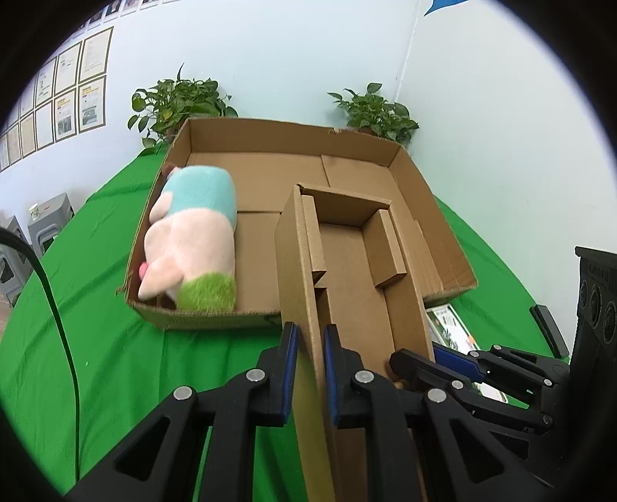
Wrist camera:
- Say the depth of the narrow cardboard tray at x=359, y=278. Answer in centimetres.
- That's 17.2 centimetres.
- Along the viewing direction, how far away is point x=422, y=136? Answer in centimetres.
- I'd estimate 89.7 centimetres.
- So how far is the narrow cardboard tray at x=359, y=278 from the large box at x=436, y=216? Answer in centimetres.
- Roughly 30.3 centimetres.
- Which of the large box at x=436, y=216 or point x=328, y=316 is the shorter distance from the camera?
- The nearer one is point x=328, y=316.
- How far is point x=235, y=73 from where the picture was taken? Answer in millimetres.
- It's 827 millimetres away.
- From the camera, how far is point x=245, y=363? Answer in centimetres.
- Point x=245, y=363 sits about 23.0 centimetres away.
